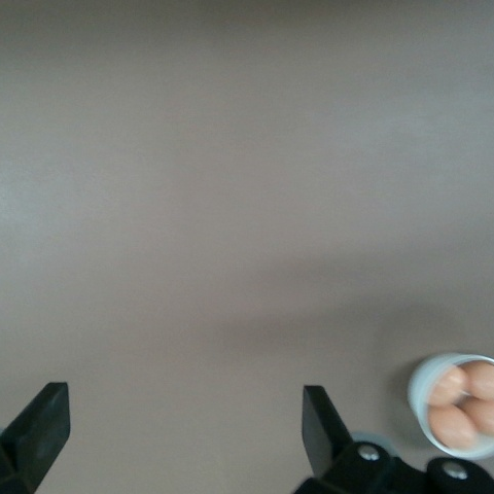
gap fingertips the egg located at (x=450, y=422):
42 centimeters
